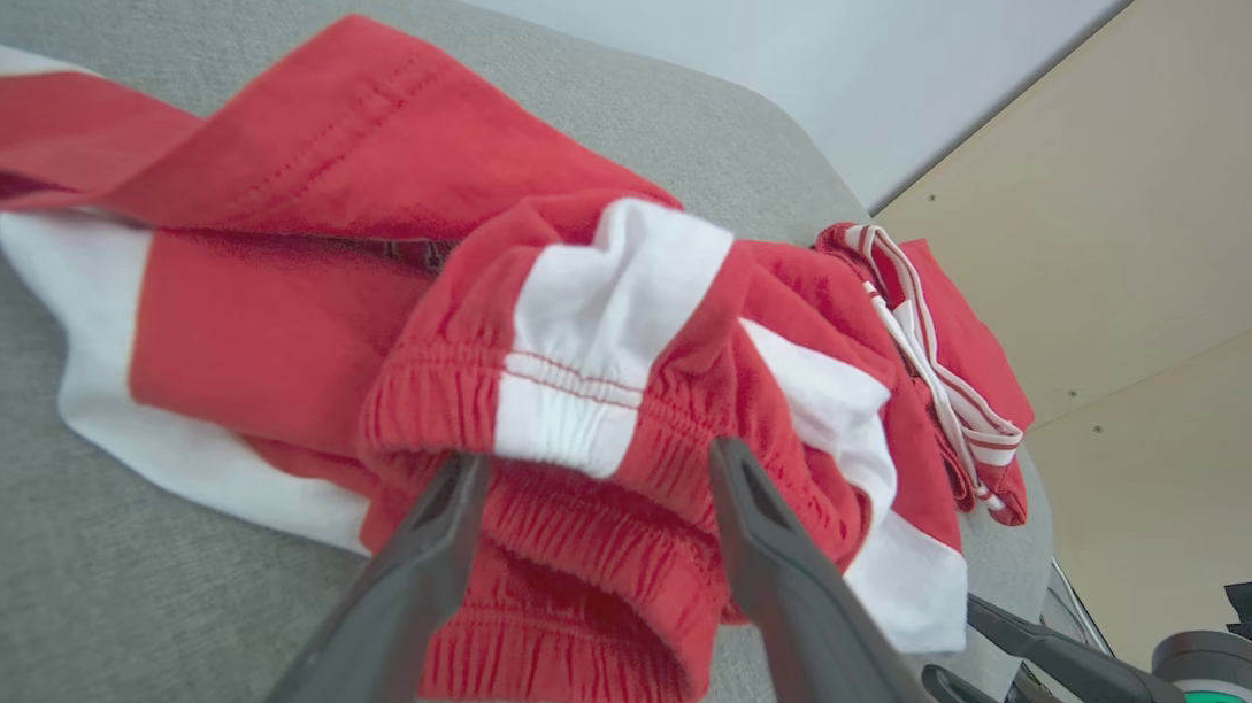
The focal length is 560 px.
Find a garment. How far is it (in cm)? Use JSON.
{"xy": [360, 284], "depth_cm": 11.2}
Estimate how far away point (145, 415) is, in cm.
9.9
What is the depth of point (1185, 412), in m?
0.869
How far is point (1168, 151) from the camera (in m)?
0.832
